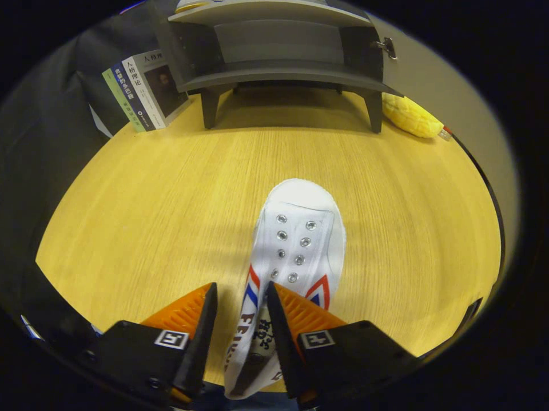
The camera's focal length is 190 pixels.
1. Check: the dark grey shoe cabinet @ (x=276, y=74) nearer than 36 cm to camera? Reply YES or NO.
YES
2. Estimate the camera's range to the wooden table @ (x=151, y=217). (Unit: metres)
0.212 m
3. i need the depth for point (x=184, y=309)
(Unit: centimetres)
9.1 cm
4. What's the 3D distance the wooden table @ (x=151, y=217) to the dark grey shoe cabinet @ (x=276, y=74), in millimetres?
302 mm
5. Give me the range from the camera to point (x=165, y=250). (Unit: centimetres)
18.5 cm
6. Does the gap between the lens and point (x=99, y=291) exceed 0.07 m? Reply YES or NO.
YES
